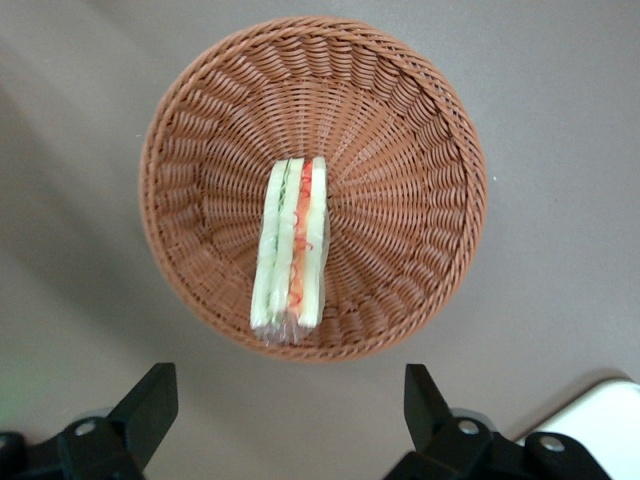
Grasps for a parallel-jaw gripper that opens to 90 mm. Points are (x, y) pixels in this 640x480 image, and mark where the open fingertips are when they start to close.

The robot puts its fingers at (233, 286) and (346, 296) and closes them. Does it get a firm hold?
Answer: Yes

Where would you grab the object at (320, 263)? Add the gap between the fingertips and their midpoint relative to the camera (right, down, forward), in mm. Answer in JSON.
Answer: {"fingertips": [[240, 299], [343, 279]], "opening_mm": 83, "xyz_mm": [-25, 34, 298]}

